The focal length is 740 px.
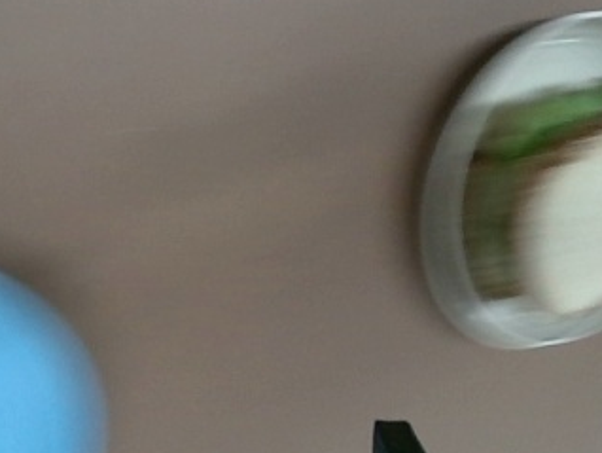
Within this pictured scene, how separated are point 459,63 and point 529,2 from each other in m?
0.056

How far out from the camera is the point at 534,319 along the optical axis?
1.555ft

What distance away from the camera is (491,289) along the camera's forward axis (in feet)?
1.460

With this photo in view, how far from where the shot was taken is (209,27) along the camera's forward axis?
33.1cm

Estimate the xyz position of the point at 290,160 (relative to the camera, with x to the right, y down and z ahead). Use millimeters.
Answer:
(-6, -34, 374)

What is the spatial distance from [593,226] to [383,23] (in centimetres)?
15.7

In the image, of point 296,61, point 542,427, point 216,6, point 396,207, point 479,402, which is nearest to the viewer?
point 216,6

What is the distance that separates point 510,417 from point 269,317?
208mm

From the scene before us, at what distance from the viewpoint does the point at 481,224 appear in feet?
1.384

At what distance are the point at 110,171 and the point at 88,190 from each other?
0.013 m

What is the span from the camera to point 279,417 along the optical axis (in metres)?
0.420

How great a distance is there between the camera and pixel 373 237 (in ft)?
1.359

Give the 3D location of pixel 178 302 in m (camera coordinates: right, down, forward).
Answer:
(-0.061, 0.038, 0.366)

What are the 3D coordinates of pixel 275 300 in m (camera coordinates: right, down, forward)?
(-0.014, 0.039, 0.395)

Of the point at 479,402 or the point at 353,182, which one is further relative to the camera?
the point at 479,402

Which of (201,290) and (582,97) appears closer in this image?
(201,290)

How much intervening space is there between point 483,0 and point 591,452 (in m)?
0.344

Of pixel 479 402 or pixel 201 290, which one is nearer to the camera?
pixel 201 290

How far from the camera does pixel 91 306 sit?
0.343m

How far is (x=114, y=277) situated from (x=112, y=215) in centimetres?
3.1

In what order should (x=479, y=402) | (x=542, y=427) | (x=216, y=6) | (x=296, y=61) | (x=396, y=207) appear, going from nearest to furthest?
(x=216, y=6) → (x=296, y=61) → (x=396, y=207) → (x=479, y=402) → (x=542, y=427)

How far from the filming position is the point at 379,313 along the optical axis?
43.3cm

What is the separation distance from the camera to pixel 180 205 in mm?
351
